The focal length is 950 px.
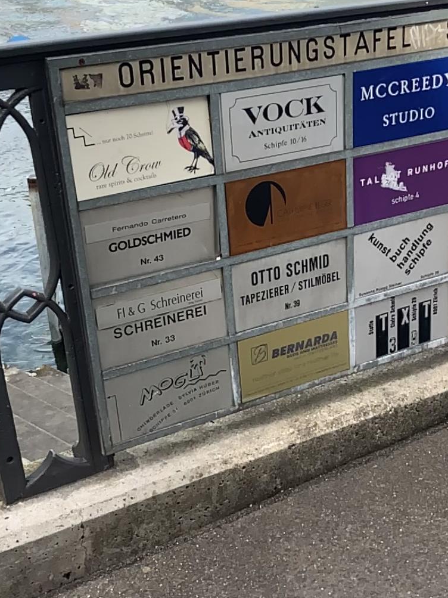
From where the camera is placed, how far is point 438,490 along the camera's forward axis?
2374mm

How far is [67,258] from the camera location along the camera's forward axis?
210 cm

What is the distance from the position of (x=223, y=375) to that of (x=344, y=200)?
526mm

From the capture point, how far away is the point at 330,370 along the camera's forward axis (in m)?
2.51

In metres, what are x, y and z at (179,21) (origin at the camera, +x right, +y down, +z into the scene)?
(-0.10, -0.60, 2.07)

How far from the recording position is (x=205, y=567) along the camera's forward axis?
222cm

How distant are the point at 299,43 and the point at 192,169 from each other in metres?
0.38

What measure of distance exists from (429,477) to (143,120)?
3.81 feet

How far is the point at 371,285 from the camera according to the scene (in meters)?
2.48

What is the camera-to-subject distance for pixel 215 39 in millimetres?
2070

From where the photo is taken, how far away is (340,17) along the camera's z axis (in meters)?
2.19

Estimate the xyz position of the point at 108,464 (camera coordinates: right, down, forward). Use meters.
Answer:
(-0.28, 0.40, 2.32)

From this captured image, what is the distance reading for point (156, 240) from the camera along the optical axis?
85.2 inches

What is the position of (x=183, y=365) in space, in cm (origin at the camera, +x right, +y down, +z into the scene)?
(-10, 16, 230)

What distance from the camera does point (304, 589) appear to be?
83.4 inches
